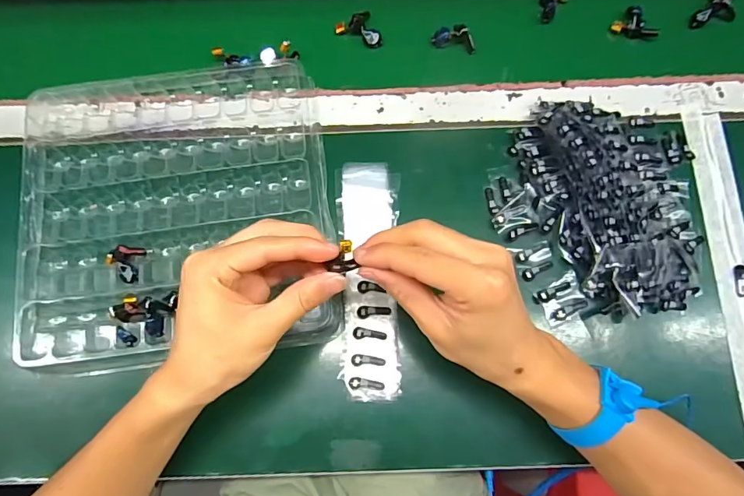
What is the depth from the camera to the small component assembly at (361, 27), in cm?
43.8
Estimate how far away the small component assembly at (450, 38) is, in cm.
43.2
